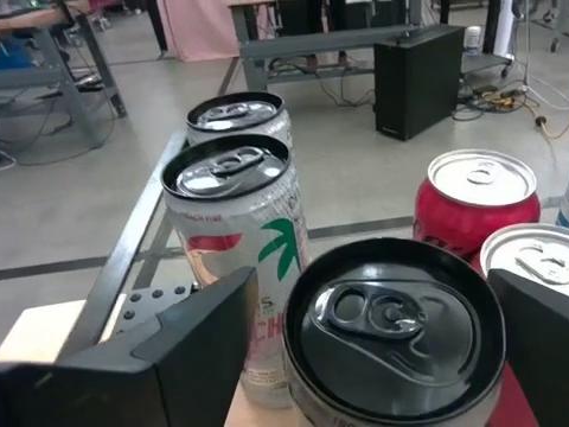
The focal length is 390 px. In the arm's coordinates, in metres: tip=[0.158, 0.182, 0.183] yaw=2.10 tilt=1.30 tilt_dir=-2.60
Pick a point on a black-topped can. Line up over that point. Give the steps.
Black-topped can: pixel (396, 336)
Going straight down, the gripper lands at: (373, 284)
Error right in the image ~ 0.003 m
Error up in the image ~ -0.020 m
Image right, in the arm's axes = (cos(yaw), sin(yaw)) = (cos(2.10), sin(2.10)) = (-0.505, 0.863)
Image up, in the arm's axes = (-sin(yaw), cos(yaw)) = (-0.863, -0.505)
Move = error right * image right + error up * image up = 0.003 * (-0.505, 0.863) + (-0.020) * (-0.863, -0.505) = (0.016, 0.013) m
Goal = tip + move = (0.158, 0.182) + (0.016, 0.013) = (0.174, 0.195) m
Distance to move = sqrt(0.016**2 + 0.013**2) = 0.021 m
Lined up before the move (within 0.02 m)? 0.021 >= 0.02, so no
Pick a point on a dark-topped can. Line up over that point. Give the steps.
Dark-topped can: pixel (243, 112)
Going straight down, the gripper lands at: (373, 284)
Error right in the image ~ -0.063 m
Error up in the image ~ 0.125 m
Image right, in the arm's axes = (cos(yaw), sin(yaw)) = (cos(2.10), sin(2.10)) = (-0.505, 0.863)
Image up, in the arm's axes = (-sin(yaw), cos(yaw)) = (-0.863, -0.505)
Move = error right * image right + error up * image up = -0.063 * (-0.505, 0.863) + 0.125 * (-0.863, -0.505) = (-0.076, -0.117) m
Goal = tip + move = (0.158, 0.182) + (-0.076, -0.117) = (0.082, 0.065) m
Distance to move = sqrt((-0.076)**2 + (-0.117)**2) = 0.140 m
Lined up before the move (within 0.02 m)? 0.140 >= 0.02, so no
